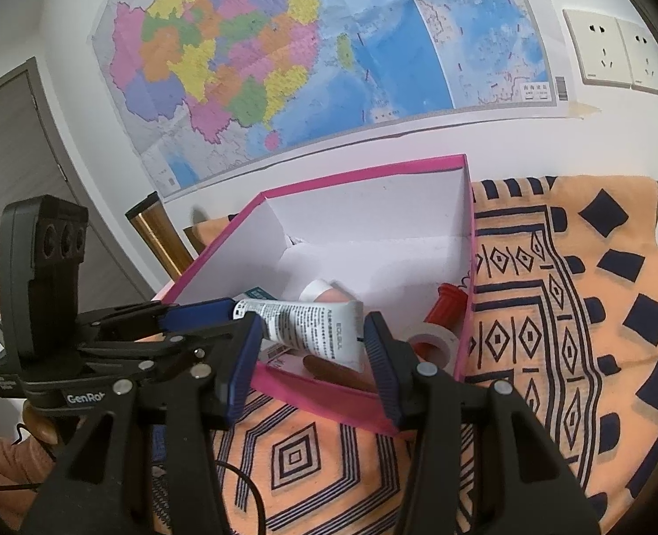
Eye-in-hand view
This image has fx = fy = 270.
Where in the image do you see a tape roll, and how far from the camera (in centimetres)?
(x=432, y=349), 20.8 centimeters

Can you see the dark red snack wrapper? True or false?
False.

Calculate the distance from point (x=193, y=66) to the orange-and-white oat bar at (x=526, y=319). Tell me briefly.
I can't see the orange-and-white oat bar here.

